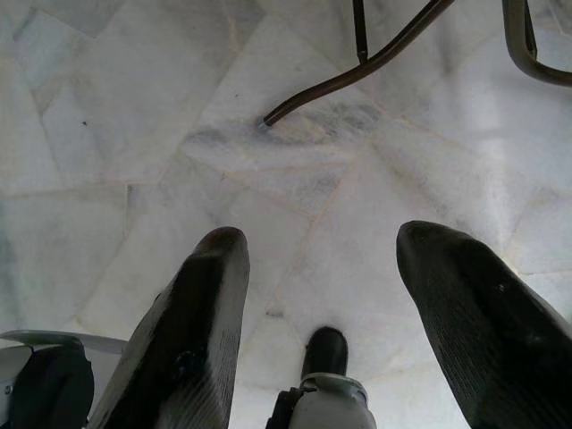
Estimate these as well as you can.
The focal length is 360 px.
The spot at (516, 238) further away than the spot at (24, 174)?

No.

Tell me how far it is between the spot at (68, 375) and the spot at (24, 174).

670 millimeters.

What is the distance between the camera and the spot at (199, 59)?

802 millimeters.

